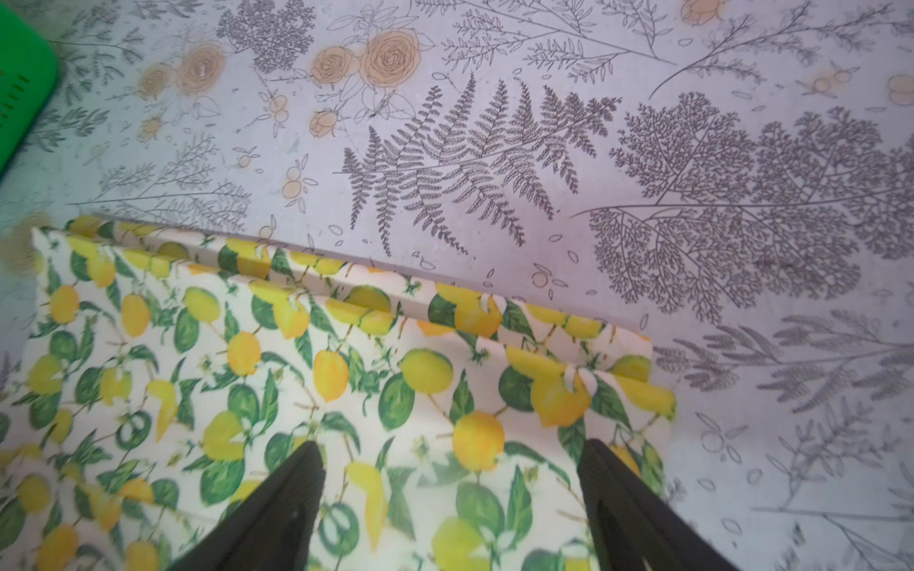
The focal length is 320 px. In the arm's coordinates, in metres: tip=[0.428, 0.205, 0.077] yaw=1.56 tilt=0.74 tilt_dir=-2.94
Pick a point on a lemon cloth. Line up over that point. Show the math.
Lemon cloth: pixel (211, 349)
Spot straight below the gripper: (474, 431)
Offset right in the image ≈ -0.155 m
Offset up in the image ≈ 0.034 m
Image right, in the arm's axes = (cos(yaw), sin(yaw)) = (cos(1.56), sin(1.56)) = (0.011, 1.000)
Image up, in the arm's axes = (-sin(yaw), cos(yaw)) = (-1.000, 0.011)
Move = offset right × image right + offset up × image up = -0.155 × (0.011, 1.000) + 0.034 × (-1.000, 0.011) = (-0.036, -0.155) m
Goal = tip + move = (0.428, 0.205) + (-0.036, -0.155) = (0.392, 0.050) m
Distance to move = √((-0.036)² + (-0.155)²) = 0.159 m
Lined up before moving (within 0.02 m)? 0.159 ≥ 0.02, so no
